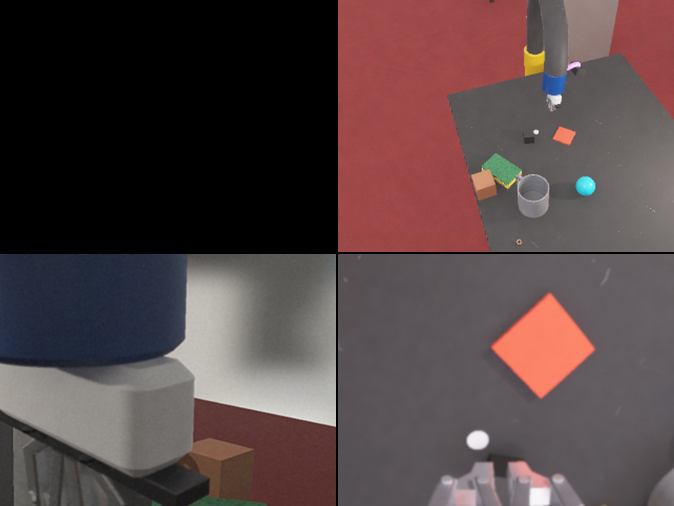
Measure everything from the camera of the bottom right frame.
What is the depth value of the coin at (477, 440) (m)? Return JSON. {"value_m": 0.252}
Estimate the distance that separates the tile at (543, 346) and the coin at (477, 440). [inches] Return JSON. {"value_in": 3.9}
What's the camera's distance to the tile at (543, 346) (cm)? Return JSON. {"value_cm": 22.6}
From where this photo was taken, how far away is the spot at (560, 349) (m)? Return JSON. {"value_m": 0.229}
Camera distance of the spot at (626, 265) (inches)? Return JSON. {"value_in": 8.6}
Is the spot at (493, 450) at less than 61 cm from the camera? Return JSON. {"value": true}
